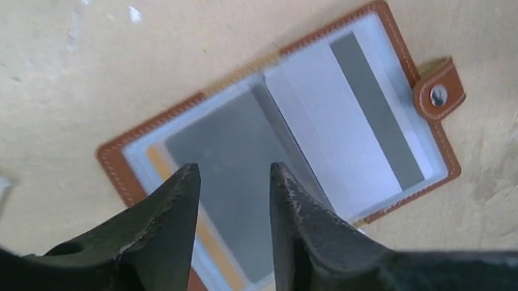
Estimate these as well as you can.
From the camera's perspective, does the hand sit right or left of the striped card at (x=323, y=112)?
Answer: left
Is the grey card at (x=225, y=137) aligned with the gripper's forward direction to within 2 cm? Yes or no?
Answer: no
